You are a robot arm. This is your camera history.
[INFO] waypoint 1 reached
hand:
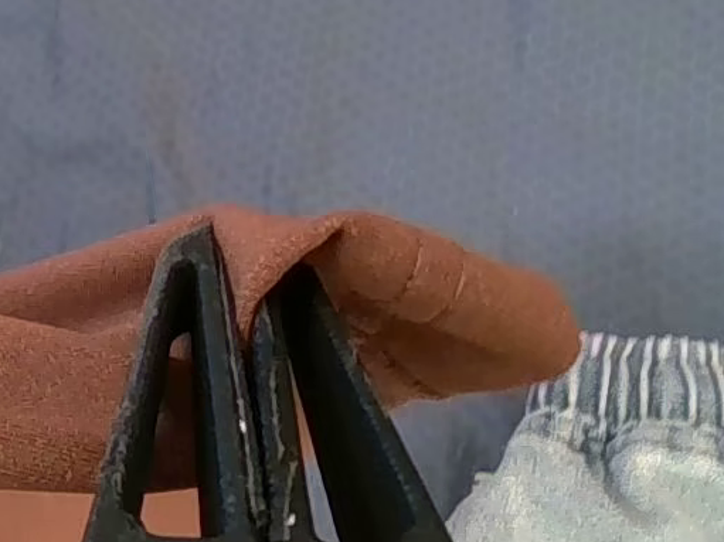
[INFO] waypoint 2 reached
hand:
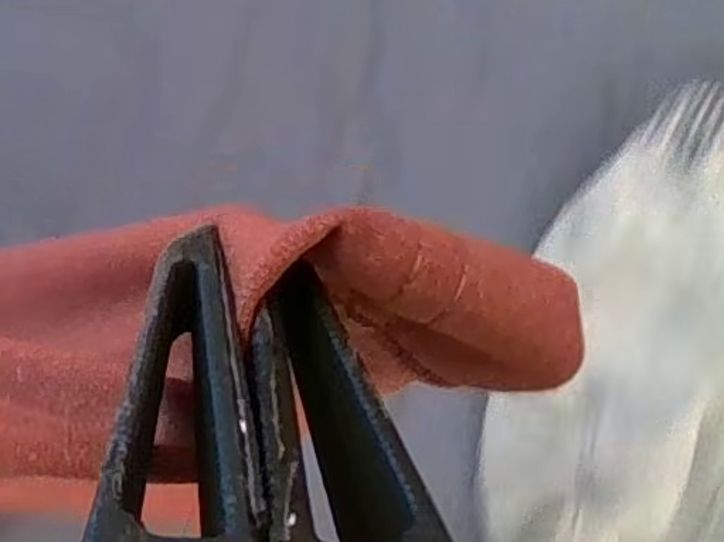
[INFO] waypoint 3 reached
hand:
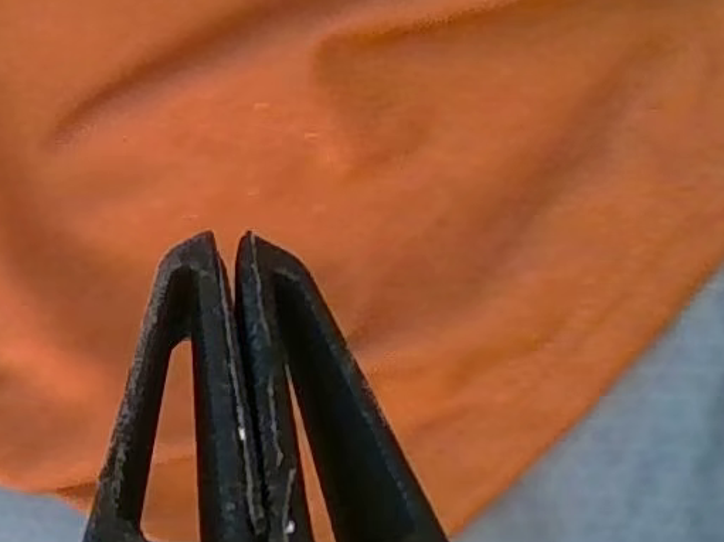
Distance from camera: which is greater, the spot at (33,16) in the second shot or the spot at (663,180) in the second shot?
It would be the spot at (33,16) in the second shot.
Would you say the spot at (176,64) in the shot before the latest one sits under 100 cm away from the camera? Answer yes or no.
Yes
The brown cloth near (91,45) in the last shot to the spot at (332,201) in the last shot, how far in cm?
About 8.8 cm, straight-line.
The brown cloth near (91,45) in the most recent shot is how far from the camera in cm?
The camera is 26.8 cm from the brown cloth near (91,45) in the most recent shot.
